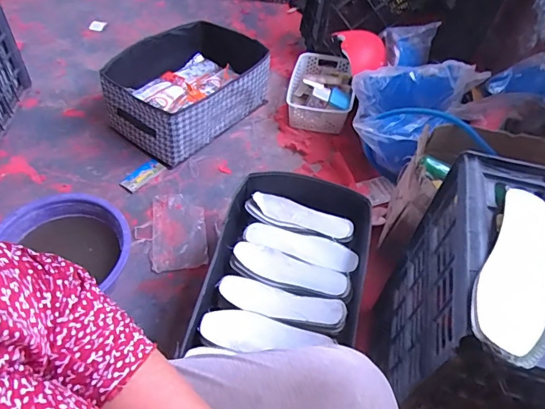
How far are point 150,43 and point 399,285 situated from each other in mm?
1004

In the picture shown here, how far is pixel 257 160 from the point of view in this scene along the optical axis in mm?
1205

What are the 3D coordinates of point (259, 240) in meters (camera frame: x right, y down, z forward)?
(-0.028, 0.073, 0.875)

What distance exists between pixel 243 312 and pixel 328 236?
0.26 metres

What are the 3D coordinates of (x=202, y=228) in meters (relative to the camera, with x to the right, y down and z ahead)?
(-0.174, 0.059, 1.038)

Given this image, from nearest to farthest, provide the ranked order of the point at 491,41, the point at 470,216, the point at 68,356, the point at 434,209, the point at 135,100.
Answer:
1. the point at 68,356
2. the point at 470,216
3. the point at 434,209
4. the point at 135,100
5. the point at 491,41

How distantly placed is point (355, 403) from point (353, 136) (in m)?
0.99

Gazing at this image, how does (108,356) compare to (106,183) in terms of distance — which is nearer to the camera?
(108,356)

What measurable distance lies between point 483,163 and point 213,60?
3.435 feet

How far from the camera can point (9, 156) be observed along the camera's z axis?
118.6 cm

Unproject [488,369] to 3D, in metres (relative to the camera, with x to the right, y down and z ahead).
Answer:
(0.227, 0.174, 0.471)

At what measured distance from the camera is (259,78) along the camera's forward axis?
124.7 cm

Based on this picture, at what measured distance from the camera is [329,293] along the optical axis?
0.80 m

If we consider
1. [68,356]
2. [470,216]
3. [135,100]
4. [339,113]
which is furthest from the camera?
[339,113]

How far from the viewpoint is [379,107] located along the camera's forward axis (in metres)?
1.09

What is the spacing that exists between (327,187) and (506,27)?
3.380ft

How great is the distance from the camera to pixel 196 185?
1.14 metres

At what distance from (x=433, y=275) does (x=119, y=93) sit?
0.92m

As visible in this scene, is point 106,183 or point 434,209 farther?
point 106,183

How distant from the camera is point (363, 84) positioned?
3.509 ft

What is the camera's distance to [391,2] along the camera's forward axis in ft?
4.70

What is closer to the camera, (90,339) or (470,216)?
(90,339)

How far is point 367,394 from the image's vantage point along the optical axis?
381 millimetres
